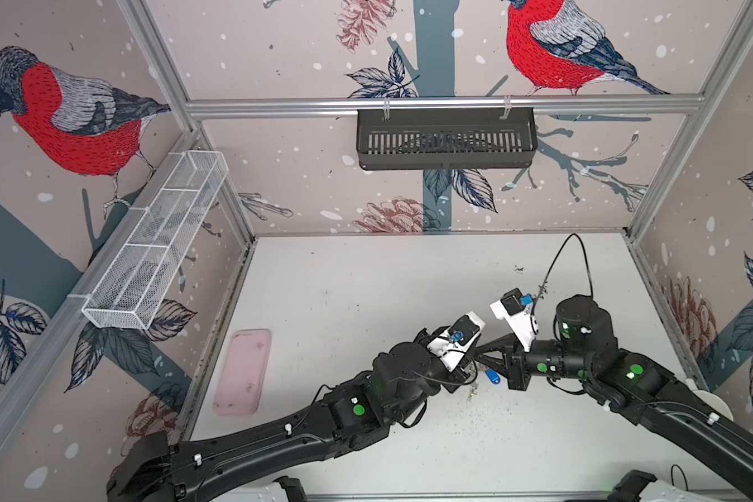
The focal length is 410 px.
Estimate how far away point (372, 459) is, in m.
0.83
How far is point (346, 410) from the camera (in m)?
0.54
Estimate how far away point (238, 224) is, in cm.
123.3
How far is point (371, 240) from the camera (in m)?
1.28
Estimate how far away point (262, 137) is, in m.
1.05
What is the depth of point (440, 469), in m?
0.83
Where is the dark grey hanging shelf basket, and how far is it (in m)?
(387, 139), 0.973 m
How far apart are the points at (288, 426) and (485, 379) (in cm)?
55.0
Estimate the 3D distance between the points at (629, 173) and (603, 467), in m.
0.76
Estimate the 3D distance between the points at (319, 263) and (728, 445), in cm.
100.4
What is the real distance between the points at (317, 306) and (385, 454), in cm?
43.1
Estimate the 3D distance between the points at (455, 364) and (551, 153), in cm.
73.0
